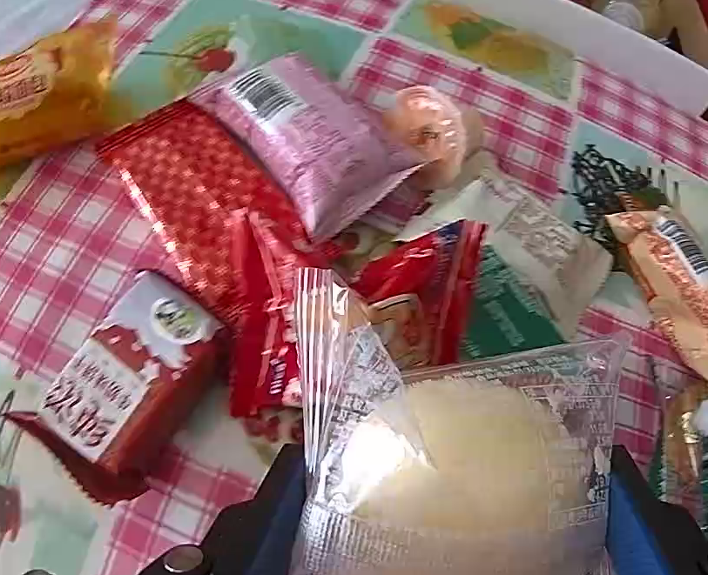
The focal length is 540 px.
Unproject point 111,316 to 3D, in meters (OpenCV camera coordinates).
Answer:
(-0.084, 0.009, 0.170)

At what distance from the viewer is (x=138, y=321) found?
0.17 metres

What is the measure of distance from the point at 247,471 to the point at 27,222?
155mm

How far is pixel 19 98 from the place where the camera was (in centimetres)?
19.6

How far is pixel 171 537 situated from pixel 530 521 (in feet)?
0.40

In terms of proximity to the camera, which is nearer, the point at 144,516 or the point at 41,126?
the point at 144,516

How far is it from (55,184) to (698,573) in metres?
0.28

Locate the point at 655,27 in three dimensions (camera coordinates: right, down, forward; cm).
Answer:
(32.2, -30.2, 48.0)

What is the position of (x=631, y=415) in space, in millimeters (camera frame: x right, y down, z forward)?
(117, 55, 201)

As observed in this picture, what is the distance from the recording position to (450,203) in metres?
0.23

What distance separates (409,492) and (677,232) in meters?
0.19

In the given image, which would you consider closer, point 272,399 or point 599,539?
point 599,539

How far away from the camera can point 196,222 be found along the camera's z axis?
0.21 metres

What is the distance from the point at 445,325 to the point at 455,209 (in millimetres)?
71

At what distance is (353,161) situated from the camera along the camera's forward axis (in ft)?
0.70

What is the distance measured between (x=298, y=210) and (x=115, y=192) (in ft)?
0.29

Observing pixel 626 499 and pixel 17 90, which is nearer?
pixel 626 499

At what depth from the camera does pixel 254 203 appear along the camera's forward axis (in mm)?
220

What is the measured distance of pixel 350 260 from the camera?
22.4 centimetres

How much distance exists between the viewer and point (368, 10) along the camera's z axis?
0.30m

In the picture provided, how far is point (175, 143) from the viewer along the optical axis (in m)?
0.23

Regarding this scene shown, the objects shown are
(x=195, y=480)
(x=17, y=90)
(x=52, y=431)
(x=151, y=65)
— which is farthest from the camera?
(x=151, y=65)

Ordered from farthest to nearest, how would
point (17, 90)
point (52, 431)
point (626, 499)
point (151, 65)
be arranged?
point (151, 65)
point (17, 90)
point (52, 431)
point (626, 499)
